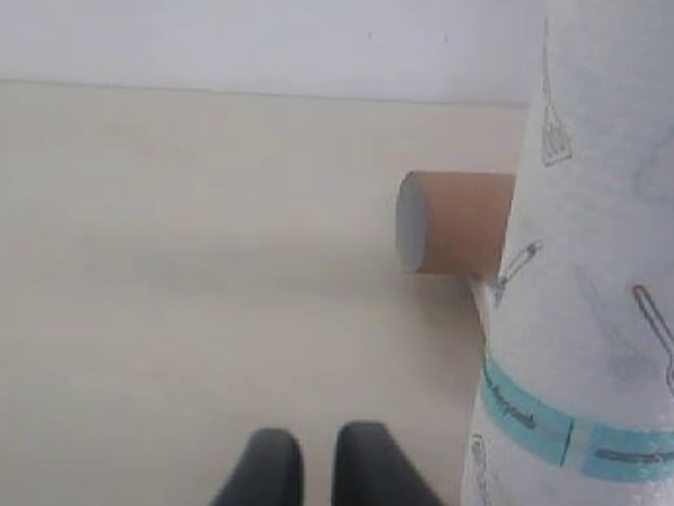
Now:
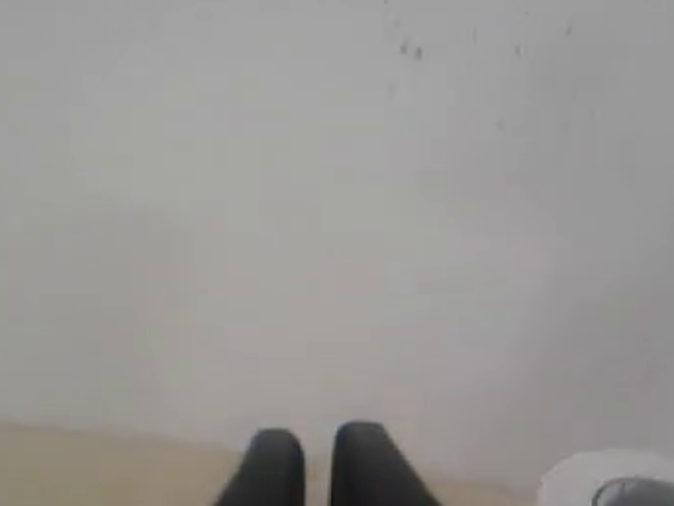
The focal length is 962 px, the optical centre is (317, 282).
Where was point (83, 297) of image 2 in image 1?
out of view
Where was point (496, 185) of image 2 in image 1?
out of view
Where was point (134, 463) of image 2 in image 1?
[138, 100]
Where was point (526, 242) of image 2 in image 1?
out of view
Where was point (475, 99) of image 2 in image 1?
out of view
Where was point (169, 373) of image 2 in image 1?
out of view
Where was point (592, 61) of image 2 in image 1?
out of view
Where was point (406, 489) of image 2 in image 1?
on the gripper
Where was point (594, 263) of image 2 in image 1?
out of view
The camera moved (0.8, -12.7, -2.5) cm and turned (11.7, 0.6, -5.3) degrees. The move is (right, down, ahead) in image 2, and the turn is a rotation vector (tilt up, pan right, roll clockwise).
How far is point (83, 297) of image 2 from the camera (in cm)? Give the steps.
Same point in image 1: out of view, so can't triangulate
Depth by eye: about 65.4 cm
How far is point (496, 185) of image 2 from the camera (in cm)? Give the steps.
Same point in image 1: out of view, so can't triangulate
Depth by eye: about 62.5 cm
